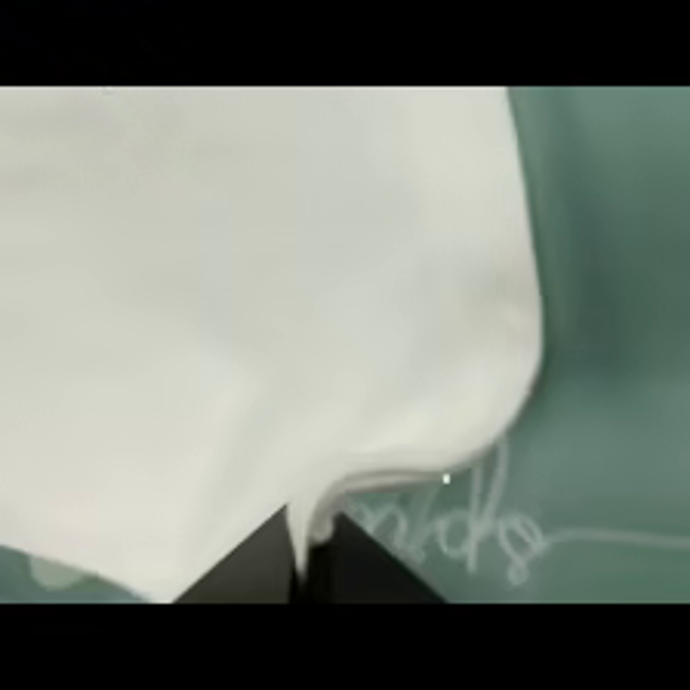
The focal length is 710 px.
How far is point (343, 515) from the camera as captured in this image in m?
0.180

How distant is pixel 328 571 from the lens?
16.1 cm

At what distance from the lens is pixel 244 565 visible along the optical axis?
0.148 meters

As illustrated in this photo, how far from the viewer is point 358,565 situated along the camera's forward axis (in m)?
0.149

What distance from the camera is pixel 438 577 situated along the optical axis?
21.4 centimetres

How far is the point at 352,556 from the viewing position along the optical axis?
0.504 feet
